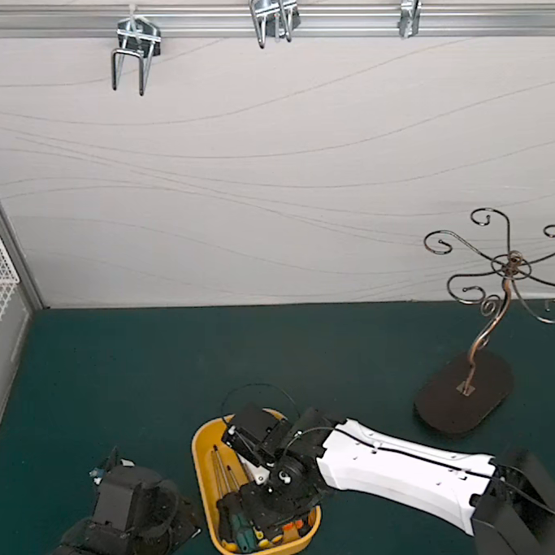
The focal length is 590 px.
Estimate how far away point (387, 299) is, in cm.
125.3
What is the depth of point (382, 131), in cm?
98.6
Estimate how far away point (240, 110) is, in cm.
94.8
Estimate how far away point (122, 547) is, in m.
0.624
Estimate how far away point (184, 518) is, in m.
0.741
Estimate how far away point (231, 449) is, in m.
0.744
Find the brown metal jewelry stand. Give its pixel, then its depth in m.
(469, 392), 1.072 m
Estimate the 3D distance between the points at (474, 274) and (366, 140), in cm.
31.4
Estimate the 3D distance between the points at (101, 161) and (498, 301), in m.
0.695
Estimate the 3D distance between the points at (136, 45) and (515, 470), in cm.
71.9
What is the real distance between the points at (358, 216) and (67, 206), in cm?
53.7
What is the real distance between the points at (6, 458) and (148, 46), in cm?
69.6
